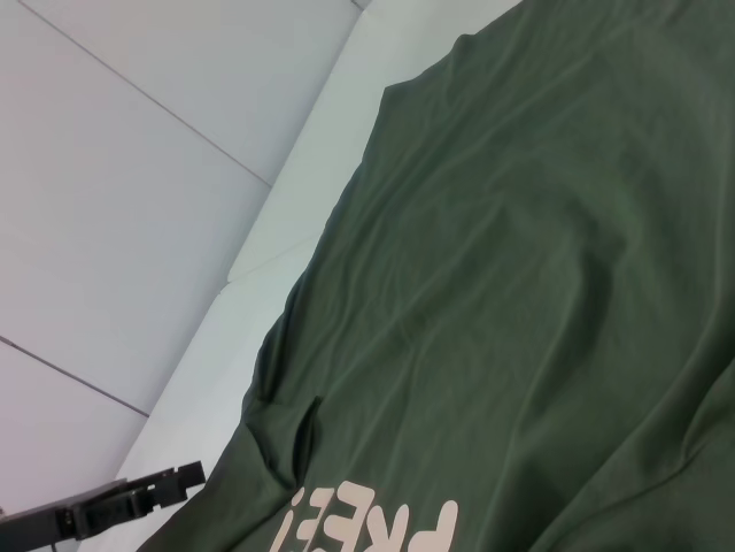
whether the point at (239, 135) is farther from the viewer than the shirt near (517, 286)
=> Yes
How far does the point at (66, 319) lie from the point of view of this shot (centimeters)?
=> 88.8
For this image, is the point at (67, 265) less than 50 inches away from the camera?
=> Yes
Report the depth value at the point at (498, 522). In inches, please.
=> 10.9
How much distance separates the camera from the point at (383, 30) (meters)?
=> 1.027
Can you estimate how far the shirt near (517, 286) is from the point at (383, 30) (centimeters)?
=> 74.0
